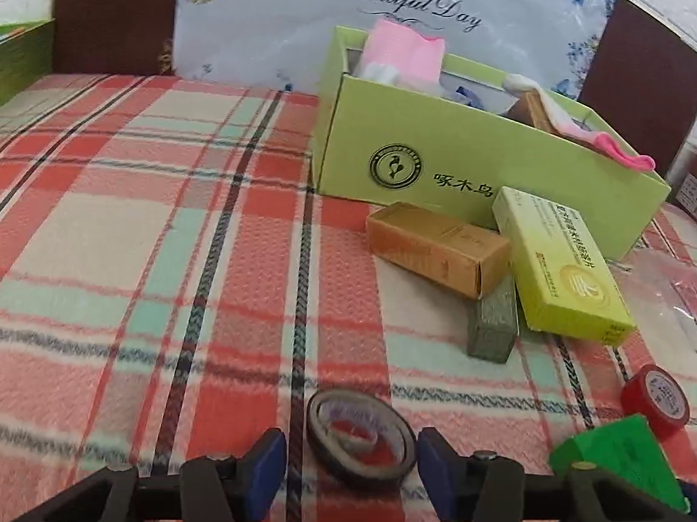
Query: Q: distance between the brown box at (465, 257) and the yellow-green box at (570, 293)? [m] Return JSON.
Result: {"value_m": 0.065}
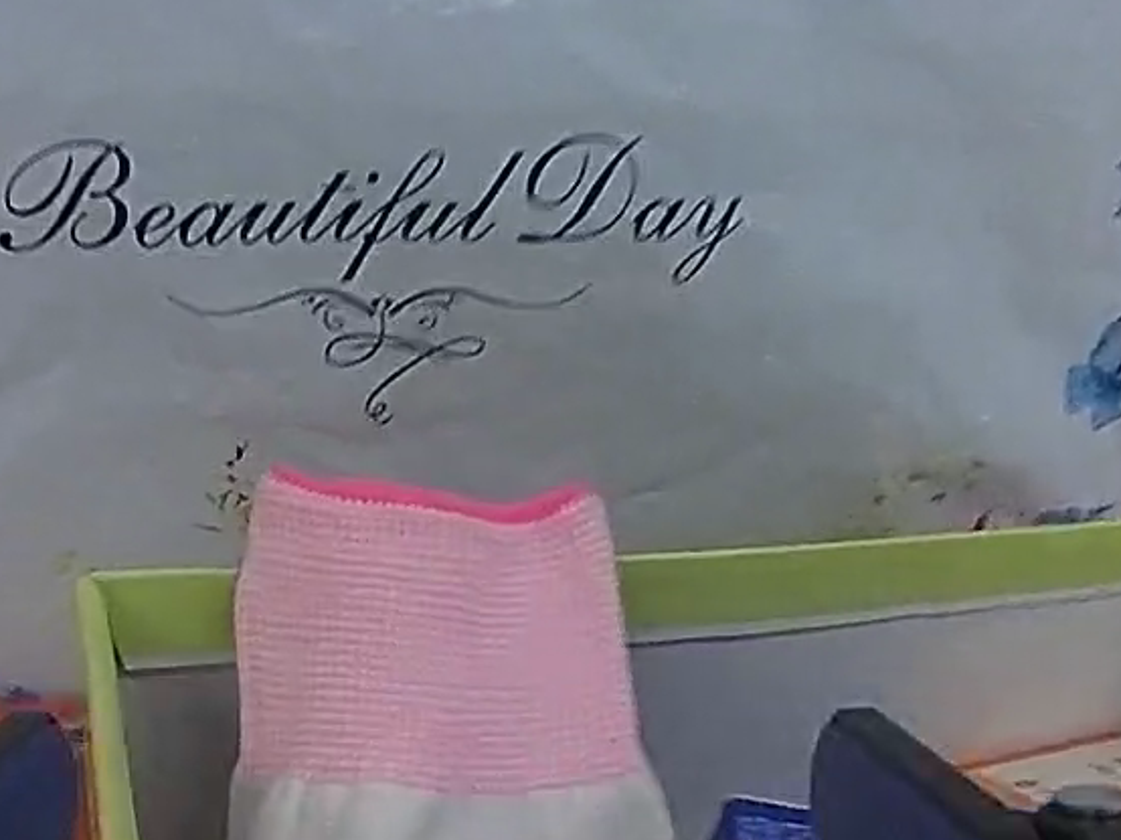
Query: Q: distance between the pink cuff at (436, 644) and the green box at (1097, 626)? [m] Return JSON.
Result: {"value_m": 0.175}
